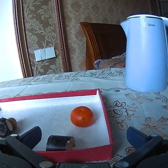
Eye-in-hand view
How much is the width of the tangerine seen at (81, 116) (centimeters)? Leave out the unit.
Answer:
4.5
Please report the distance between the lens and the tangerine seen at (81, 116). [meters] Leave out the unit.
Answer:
0.236
